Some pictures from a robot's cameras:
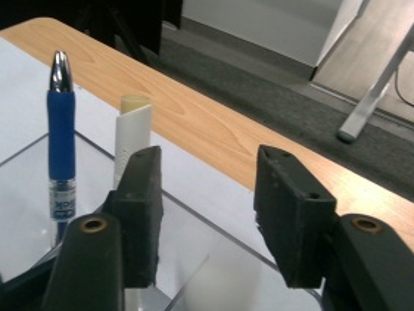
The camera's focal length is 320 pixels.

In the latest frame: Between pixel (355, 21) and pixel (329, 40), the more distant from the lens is pixel (355, 21).
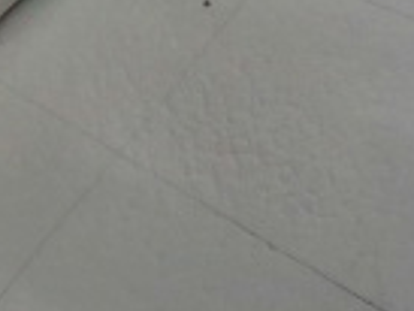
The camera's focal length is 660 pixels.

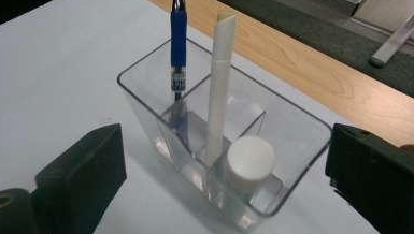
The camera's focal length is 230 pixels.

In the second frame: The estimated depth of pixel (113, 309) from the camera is 18 cm.
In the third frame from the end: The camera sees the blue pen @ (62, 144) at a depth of 13 cm.
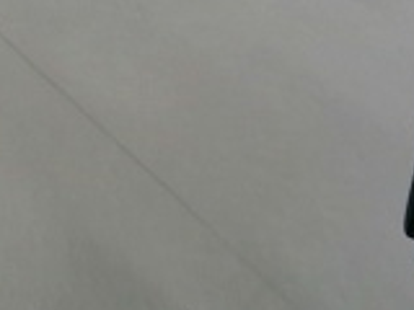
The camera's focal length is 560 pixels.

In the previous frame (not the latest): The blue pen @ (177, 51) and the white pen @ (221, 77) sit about 4 cm from each other.
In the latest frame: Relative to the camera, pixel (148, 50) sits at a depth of 24 cm.
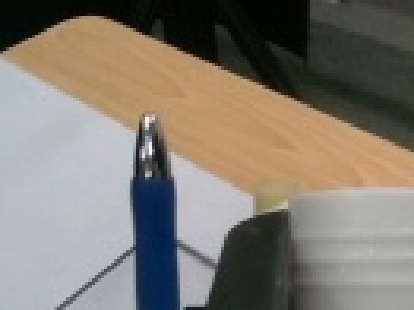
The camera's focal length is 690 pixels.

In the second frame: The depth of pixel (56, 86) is 22 cm.
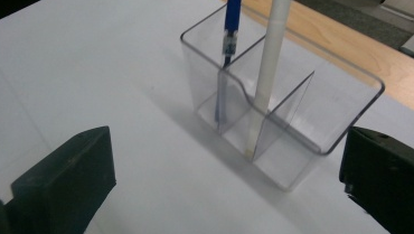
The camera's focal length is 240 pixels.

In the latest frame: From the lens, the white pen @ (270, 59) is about 18 cm away.
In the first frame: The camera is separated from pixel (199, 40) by 173 cm.
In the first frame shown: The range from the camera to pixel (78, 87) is 32 cm.
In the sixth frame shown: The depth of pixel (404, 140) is 24 cm.
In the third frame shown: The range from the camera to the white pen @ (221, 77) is 15 cm.
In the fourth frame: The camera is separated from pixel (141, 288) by 19 cm.
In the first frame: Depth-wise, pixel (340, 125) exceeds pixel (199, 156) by 110 cm.
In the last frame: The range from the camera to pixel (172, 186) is 22 cm.
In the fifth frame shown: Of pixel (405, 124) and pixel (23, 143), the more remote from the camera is pixel (405, 124).
